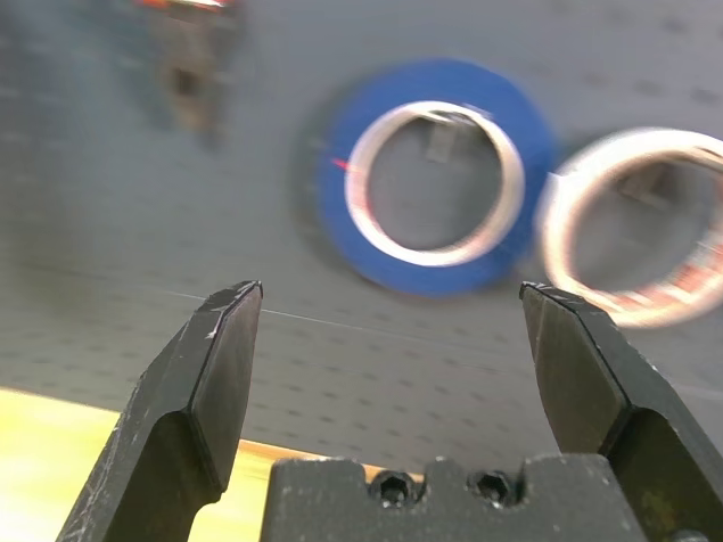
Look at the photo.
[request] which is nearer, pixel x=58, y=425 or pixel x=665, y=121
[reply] pixel x=665, y=121
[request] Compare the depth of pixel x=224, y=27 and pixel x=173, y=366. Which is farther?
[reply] pixel x=224, y=27
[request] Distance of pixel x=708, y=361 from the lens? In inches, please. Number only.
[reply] 10.3
